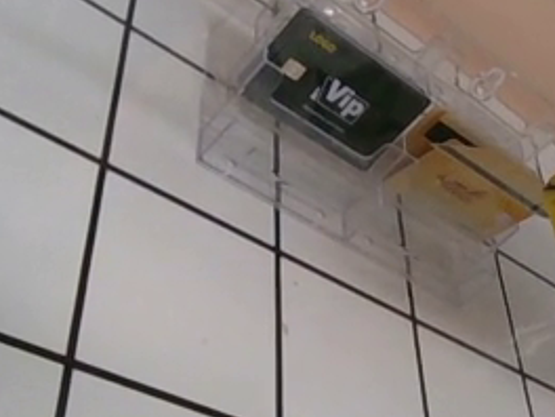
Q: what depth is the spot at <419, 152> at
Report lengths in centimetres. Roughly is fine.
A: 46 cm
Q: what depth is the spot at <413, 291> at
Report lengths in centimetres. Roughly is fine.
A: 48 cm
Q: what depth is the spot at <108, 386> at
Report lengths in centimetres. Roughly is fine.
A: 31 cm
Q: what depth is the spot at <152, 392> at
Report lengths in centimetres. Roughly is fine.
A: 32 cm
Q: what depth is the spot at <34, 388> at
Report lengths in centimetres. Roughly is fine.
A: 29 cm
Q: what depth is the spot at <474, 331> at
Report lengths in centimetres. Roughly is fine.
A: 50 cm
